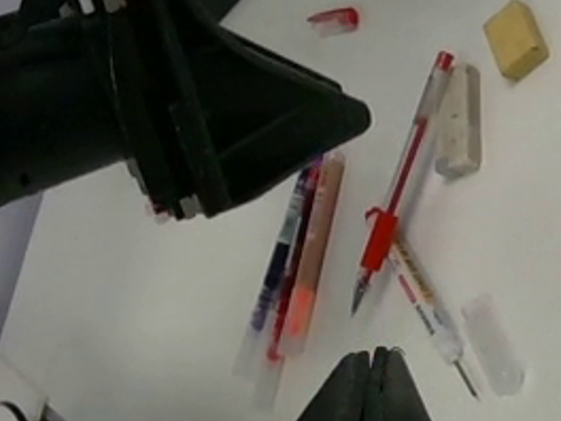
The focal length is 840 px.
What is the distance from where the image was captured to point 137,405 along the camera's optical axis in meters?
0.601

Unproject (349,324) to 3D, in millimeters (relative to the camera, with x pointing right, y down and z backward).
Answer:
(37, 60, -438)

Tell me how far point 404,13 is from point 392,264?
14.7 cm

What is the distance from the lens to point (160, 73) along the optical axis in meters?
0.294

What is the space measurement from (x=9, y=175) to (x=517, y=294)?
0.205 meters

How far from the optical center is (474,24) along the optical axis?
0.423m

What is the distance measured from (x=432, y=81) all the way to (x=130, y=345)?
329 millimetres

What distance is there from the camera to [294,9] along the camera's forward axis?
1.879ft

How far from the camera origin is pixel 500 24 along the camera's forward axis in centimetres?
39.0

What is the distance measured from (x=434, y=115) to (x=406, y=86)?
40 millimetres

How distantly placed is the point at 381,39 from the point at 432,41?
0.044 metres

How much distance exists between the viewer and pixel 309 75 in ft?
1.109

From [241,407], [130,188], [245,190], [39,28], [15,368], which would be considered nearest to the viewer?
[39,28]

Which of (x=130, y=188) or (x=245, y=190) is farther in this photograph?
(x=130, y=188)

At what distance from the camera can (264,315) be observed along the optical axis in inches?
19.59

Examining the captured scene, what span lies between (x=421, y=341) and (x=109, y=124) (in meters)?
0.178

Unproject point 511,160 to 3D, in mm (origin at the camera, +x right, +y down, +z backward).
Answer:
(106, -23, -377)

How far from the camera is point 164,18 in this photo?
0.943 feet

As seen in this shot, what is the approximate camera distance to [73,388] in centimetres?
69.2

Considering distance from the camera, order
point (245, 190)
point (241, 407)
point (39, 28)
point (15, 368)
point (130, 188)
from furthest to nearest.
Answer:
point (15, 368)
point (130, 188)
point (241, 407)
point (245, 190)
point (39, 28)

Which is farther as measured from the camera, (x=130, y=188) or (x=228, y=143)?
(x=130, y=188)

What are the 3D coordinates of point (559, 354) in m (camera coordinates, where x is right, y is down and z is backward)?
(0.113, 0.058, -0.326)

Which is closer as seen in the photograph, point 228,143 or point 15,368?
point 228,143
